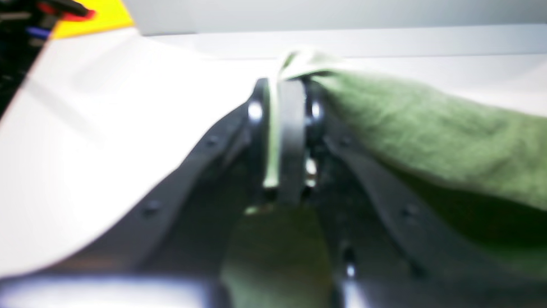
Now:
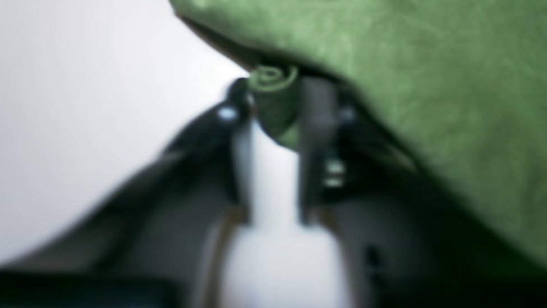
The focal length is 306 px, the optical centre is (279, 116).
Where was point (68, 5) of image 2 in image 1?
out of view
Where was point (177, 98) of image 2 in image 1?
out of view
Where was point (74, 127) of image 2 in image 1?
out of view
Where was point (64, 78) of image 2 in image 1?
out of view
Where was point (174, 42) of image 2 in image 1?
out of view
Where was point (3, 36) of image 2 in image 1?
out of view
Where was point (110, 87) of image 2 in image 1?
out of view
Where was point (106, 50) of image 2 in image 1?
out of view
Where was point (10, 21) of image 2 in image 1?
out of view
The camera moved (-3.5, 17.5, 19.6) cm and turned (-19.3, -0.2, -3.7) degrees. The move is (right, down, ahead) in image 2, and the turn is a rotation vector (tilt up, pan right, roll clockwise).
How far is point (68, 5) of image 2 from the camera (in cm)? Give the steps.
Same point in image 1: out of view, so can't triangulate
Depth ≈ 13.2 cm
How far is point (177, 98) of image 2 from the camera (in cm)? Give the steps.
Same point in image 1: out of view, so can't triangulate
Depth ≈ 11.7 cm
